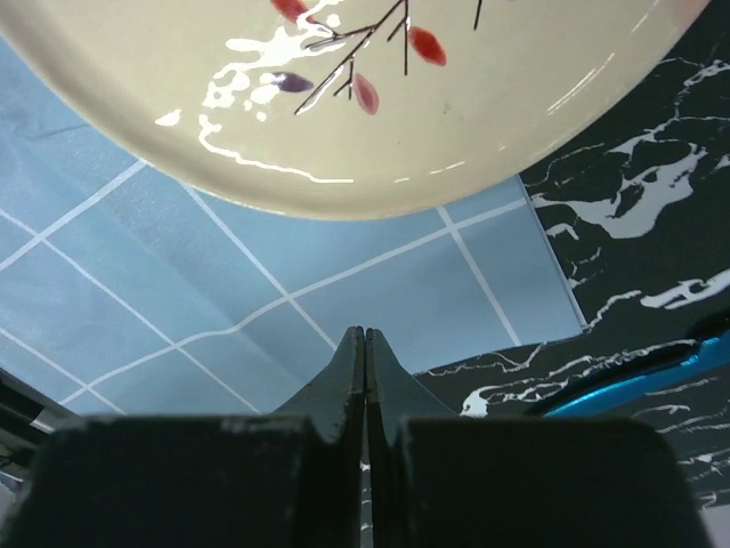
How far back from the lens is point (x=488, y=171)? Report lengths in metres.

0.147 m.

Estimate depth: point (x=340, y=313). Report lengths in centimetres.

21.2 cm.

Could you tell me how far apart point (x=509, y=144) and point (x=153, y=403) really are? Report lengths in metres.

0.260 m.

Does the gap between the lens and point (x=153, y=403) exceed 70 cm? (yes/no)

No.

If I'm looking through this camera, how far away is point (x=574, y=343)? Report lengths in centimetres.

21.0 cm.

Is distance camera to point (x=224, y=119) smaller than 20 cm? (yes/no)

Yes.

